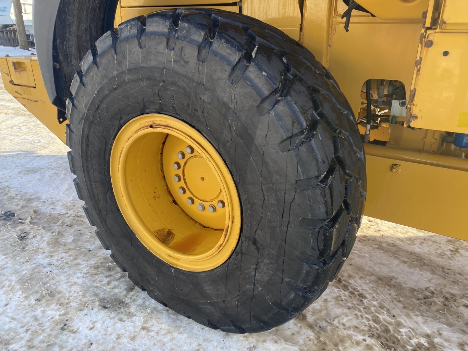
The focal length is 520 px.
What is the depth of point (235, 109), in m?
2.113
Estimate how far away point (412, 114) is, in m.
2.086
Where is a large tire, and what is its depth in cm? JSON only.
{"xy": [254, 142], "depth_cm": 210.6}
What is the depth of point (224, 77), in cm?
210.5
